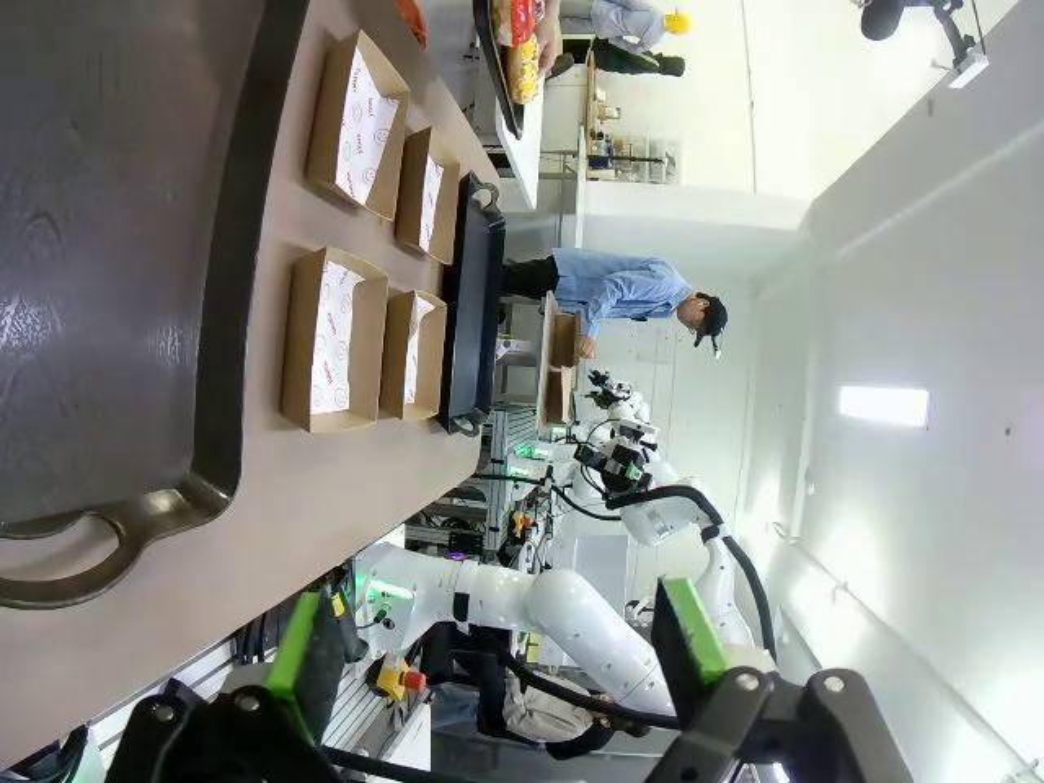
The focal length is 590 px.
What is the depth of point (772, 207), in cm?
419.0
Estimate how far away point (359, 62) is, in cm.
46.9
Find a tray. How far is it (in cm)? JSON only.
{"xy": [483, 224], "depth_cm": 97.2}
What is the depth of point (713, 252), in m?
4.544
